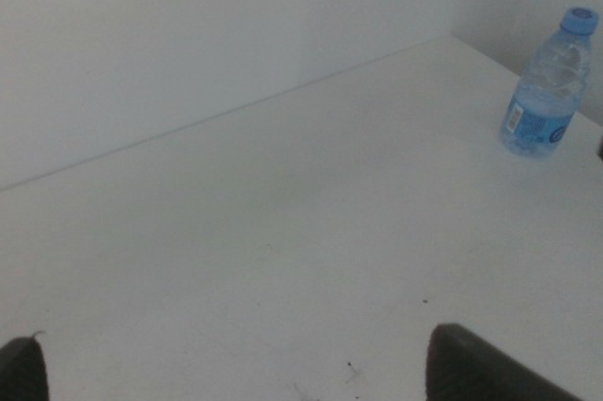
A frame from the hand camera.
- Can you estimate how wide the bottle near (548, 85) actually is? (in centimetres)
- Maybe 6.3 cm.
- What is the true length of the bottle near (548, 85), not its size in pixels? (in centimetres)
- Roughly 15.8 cm at its longest.
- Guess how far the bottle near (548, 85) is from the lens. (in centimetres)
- Roughly 63.5 cm from the viewpoint.
